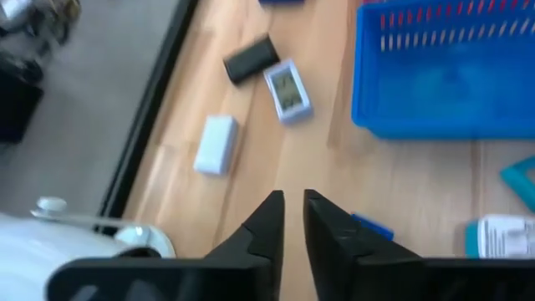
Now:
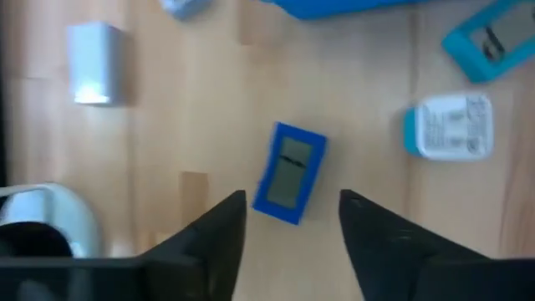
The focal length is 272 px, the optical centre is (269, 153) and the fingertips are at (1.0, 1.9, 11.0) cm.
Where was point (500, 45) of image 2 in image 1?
out of view
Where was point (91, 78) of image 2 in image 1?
[211, 154]
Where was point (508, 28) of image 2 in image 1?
out of view
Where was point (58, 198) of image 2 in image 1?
[156, 238]
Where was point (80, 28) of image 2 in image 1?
[216, 119]
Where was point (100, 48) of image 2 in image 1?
[225, 135]
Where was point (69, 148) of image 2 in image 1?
[175, 202]
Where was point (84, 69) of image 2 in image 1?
[208, 147]
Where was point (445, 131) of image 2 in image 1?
[506, 246]
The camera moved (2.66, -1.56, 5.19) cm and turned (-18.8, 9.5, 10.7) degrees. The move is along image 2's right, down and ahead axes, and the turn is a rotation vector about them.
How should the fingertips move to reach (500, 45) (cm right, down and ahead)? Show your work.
Same point in image 1: out of view, so can't triangulate
Estimated depth ≈ 14.9 cm
Right of the camera ≈ 12.8 cm
Down from the camera ≈ -6.0 cm
Offset = (right, down, depth) − fingertips = (12.8, -6.0, 14.9) − (1.0, 1.9, 11.0) = (11.8, -7.9, 3.9) cm
Would the fingertips close on that exact spot? no
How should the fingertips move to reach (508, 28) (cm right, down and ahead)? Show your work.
Same point in image 1: out of view, so can't triangulate
Estimated depth ≈ 14.7 cm
Right of the camera ≈ 13.1 cm
Down from the camera ≈ -6.8 cm
Offset = (right, down, depth) − fingertips = (13.1, -6.8, 14.7) − (1.0, 1.9, 11.0) = (12.1, -8.7, 3.7) cm
Would the fingertips close on that exact spot? no
